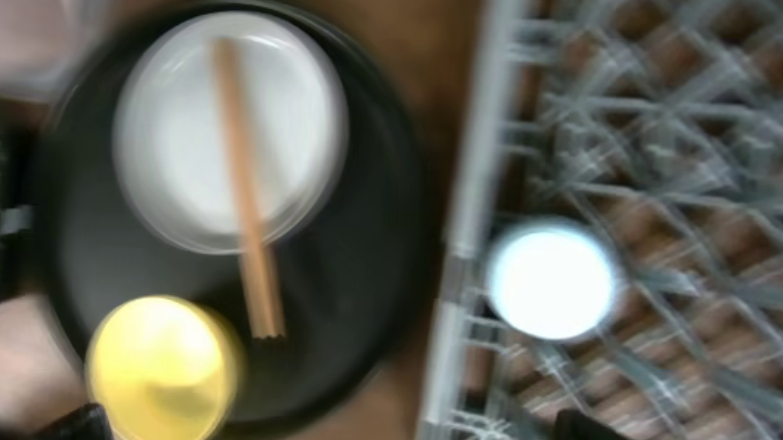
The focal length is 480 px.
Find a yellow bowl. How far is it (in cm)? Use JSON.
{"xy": [163, 361], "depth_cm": 41.1}
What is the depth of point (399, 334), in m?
0.352
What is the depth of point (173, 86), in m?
0.407
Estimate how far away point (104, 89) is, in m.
0.432
